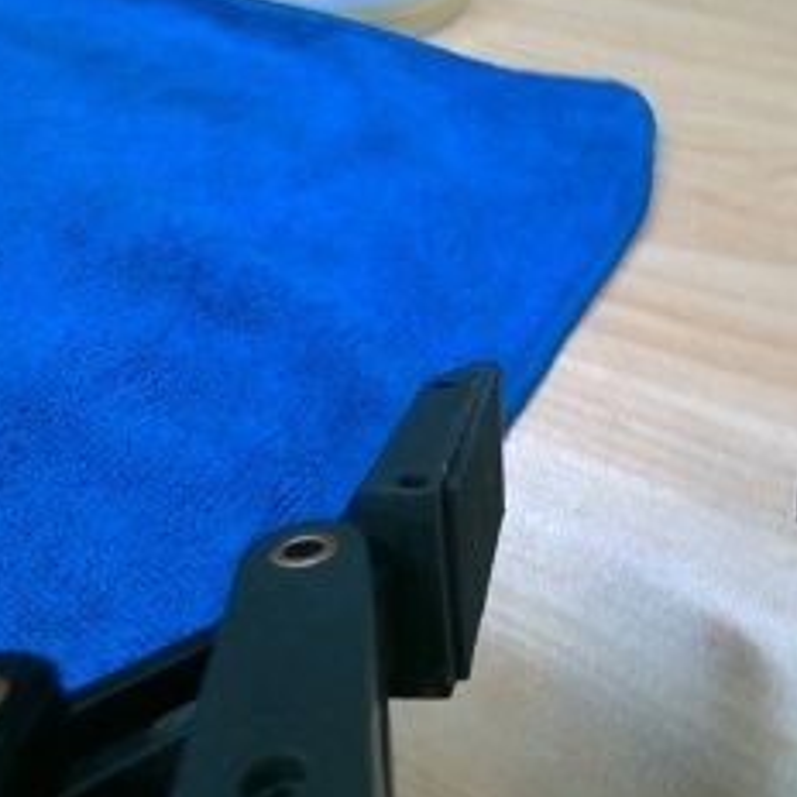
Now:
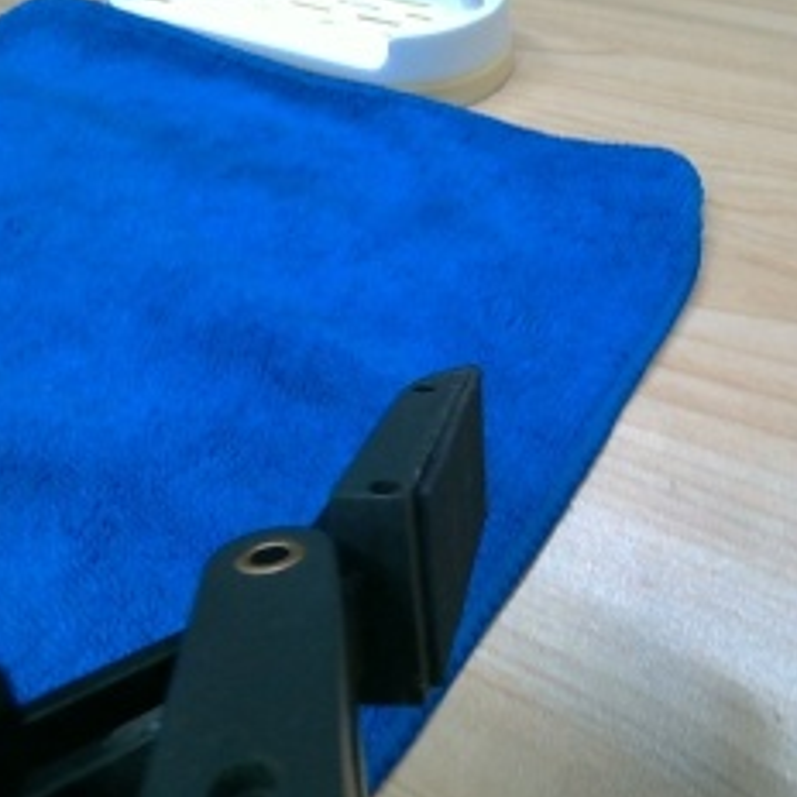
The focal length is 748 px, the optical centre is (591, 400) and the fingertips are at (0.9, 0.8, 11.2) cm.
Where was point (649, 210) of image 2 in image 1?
[600, 143]
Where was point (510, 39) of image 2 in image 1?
out of view
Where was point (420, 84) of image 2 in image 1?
[367, 12]
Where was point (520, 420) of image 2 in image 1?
[458, 349]
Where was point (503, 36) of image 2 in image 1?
out of view
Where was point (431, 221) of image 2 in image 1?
[372, 150]
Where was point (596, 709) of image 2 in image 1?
[525, 635]
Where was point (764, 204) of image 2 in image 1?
[719, 141]
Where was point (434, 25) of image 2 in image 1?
out of view
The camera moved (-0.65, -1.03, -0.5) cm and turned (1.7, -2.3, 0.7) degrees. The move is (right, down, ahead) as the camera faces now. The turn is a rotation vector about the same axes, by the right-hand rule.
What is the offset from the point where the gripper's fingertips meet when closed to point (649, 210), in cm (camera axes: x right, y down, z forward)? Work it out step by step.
Same point in image 1: (600, 143)
Lens distortion: small
Without the rotation = (600, 143) rotated by (-1.7, 2.3, -0.7) degrees = (627, 167)
Disparity in y = 167 - 210 = -43 px
Pixels from centre = 167 - 400 = -233 px
Depth = (focal length * move down - pixels from centre * move ahead) / disparity = (748 * (-1.03) - (-233) * (-0.5)) / (-43) = (-770.44 - 116.5) / (-43) = -886.94 / (-43) = 20.6 cm
Right of the camera = (x - centre x) * depth / focal length = (649 - 591) * 20.6 / 748 = 1.6 cm
Down from the camera = (y - centre y) * depth / focal length = (210 - 400) * 20.6 / 748 = -5.2 cm
From the fingertips = (right, down, depth) - fingertips = (1.6, -5.2, 20.6) - (0.9, 0.8, 11.2) = (0.7, -6.0, 9.4) cm
Between the fingers? no
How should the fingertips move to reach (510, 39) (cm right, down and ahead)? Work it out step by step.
Same point in image 1: out of view, so can't triangulate
Depth ~ 25.5 cm
Right of the camera = (x - centre x) * depth / focal length = (510 - 591) * 25.5 / 748 = -2.8 cm
Down from the camera = (y - centre y) * depth / focal length = (39 - 400) * 25.5 / 748 = -12.3 cm
From the fingertips = (right, down, depth) - fingertips = (-2.8, -12.3, 25.5) - (0.9, 0.8, 11.2) = (-3.7, -13.1, 14.3) cm
Between the fingers? no
